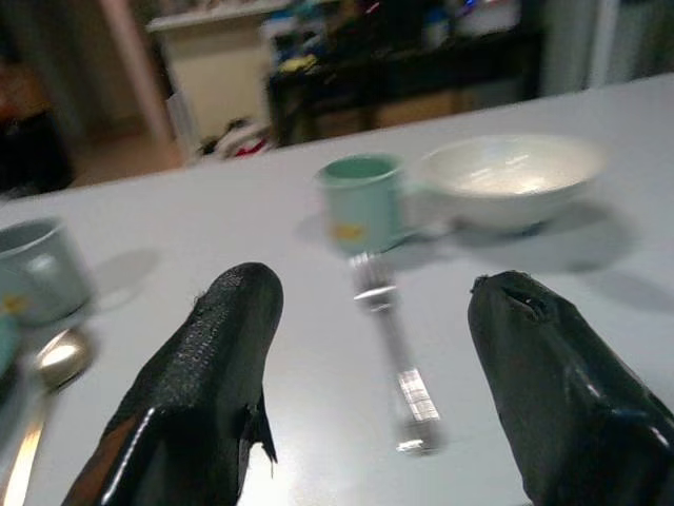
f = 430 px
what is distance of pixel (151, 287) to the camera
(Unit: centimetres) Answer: 42.5 cm.
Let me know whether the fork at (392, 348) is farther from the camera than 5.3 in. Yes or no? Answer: Yes.
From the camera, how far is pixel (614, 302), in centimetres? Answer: 31.4 cm.
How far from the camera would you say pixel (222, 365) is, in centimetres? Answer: 6.4 cm.
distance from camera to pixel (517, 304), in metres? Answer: 0.081 m.
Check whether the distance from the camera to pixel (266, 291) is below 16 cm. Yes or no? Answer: Yes.
